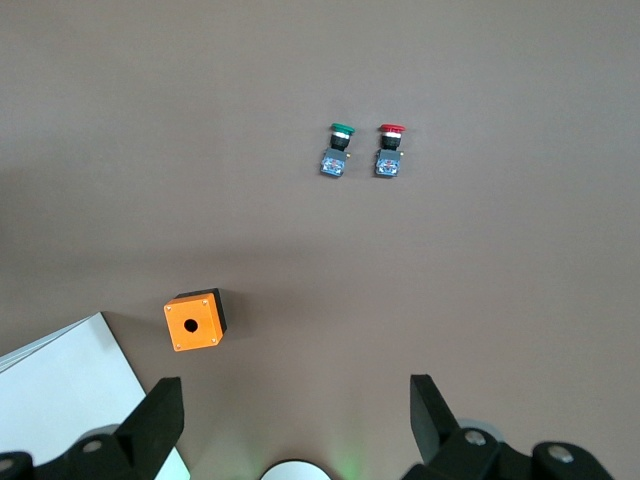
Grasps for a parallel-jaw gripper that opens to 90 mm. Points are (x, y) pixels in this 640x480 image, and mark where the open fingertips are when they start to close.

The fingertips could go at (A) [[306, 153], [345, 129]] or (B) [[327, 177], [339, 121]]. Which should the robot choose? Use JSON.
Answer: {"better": "B", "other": "finger_hits_object"}

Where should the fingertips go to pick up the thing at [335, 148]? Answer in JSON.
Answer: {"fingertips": [[320, 145], [353, 155]]}

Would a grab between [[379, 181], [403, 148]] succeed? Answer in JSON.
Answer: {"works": true}

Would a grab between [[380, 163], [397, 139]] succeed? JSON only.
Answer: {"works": false, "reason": "too_narrow"}

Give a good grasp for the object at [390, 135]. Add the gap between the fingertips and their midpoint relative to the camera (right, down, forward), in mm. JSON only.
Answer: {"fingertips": [[371, 147], [404, 153]], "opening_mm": 54, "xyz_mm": [106, -146, 620]}

